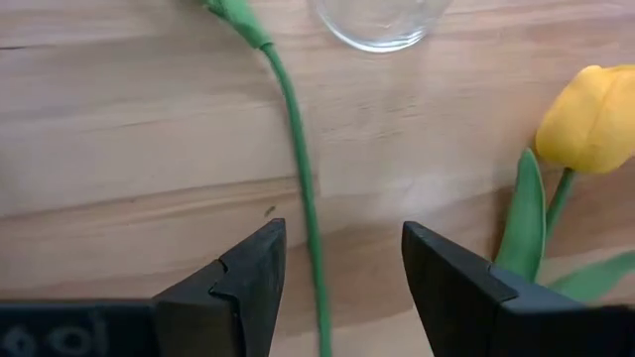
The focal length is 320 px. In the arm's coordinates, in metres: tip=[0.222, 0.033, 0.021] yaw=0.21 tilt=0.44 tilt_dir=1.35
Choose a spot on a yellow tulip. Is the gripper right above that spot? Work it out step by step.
Yellow tulip: pixel (587, 118)
Spot straight below the gripper: (328, 228)
Error right in the image ≈ 0.097 m
Error up in the image ≈ 0.044 m
Image right, in the arm's axes = (cos(yaw), sin(yaw)) = (cos(0.21), sin(0.21)) = (0.978, 0.208)
Image up, in the arm's axes = (-sin(yaw), cos(yaw)) = (-0.208, 0.978)
Move = error right × image right + error up × image up = 0.097 × (0.978, 0.208) + 0.044 × (-0.208, 0.978) = (0.086, 0.063) m
Goal = tip + move = (0.222, 0.033) + (0.086, 0.063) = (0.308, 0.096) m
Distance to move = √(0.086² + 0.063²) = 0.107 m
Lined up (within 0.02 m)? 0.107 ≥ 0.02, so no
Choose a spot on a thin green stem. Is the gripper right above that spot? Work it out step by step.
Thin green stem: pixel (307, 188)
Spot straight below the gripper: (328, 228)
Error right in the image ≈ -0.010 m
Error up in the image ≈ 0.017 m
Image right, in the arm's axes = (cos(yaw), sin(yaw)) = (cos(0.21), sin(0.21)) = (0.978, 0.208)
Image up, in the arm's axes = (-sin(yaw), cos(yaw)) = (-0.208, 0.978)
Move = error right × image right + error up × image up = -0.010 × (0.978, 0.208) + 0.017 × (-0.208, 0.978) = (-0.013, 0.015) m
Goal = tip + move = (0.222, 0.033) + (-0.013, 0.015) = (0.209, 0.048) m
Distance to move = √((-0.013)² + 0.015²) = 0.01985 m
Lined up (within 0.02 m)? 0.01985 < 0.02, so yes
